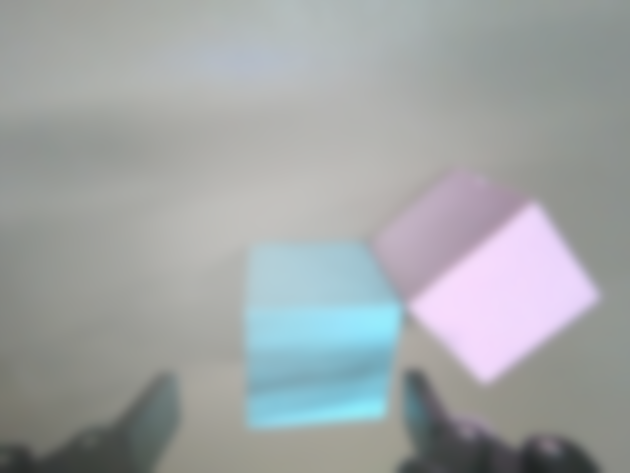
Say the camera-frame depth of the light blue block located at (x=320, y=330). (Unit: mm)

Close to 143 mm.

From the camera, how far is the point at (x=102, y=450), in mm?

That's 99 mm.

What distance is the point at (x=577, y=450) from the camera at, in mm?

95 mm from the camera.

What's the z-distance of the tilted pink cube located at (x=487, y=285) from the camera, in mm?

That's 142 mm.

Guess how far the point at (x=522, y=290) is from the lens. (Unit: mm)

144 mm from the camera.

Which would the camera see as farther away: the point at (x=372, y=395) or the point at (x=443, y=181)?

The point at (x=443, y=181), it's more distant.

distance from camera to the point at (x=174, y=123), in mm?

Somewhere near 162 mm.

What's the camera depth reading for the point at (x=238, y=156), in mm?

About 171 mm.

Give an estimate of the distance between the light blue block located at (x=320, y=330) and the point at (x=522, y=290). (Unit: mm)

About 78 mm apart.

